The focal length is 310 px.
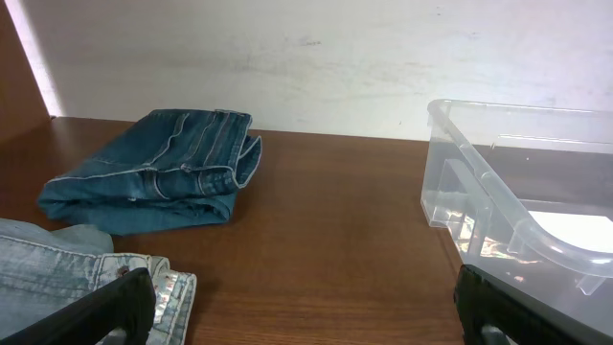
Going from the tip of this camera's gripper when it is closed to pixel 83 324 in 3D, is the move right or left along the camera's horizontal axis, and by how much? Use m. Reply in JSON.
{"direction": "left", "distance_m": 0.047}

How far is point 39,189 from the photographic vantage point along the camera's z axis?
1.393 feet

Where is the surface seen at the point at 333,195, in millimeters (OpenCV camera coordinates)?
(37, 31, 442)

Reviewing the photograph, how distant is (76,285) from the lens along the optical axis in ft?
0.833

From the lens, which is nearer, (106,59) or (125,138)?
(125,138)

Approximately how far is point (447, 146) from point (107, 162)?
412mm

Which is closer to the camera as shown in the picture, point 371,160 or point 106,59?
point 371,160

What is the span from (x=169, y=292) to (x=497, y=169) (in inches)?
16.94

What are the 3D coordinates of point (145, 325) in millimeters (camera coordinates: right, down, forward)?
(-48, 45, 90)

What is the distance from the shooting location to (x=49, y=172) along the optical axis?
0.459m

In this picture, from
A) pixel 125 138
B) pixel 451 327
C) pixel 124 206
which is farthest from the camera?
pixel 125 138

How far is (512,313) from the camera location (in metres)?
0.070

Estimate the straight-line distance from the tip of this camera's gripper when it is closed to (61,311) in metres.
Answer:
0.060

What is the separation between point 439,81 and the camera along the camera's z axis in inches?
22.10

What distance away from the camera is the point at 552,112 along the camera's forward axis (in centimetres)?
39.4

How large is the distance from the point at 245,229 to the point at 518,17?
0.543 meters

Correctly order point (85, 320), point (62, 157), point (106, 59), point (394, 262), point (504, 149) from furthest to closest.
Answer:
point (106, 59), point (62, 157), point (504, 149), point (394, 262), point (85, 320)

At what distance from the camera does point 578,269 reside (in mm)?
161

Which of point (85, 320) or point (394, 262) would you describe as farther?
point (394, 262)

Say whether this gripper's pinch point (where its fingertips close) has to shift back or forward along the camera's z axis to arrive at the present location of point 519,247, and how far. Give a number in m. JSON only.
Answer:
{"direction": "forward", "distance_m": 0.094}

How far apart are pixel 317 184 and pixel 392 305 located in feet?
0.702

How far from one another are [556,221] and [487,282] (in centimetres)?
42.6

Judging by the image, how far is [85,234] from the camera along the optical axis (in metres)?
0.313

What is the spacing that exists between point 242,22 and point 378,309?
1.620 ft

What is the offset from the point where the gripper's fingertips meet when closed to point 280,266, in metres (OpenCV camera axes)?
(-0.028, 0.064, 0.228)

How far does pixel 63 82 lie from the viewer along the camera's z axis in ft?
2.017

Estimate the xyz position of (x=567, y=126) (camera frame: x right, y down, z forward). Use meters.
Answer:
(0.339, -0.061, 0.401)
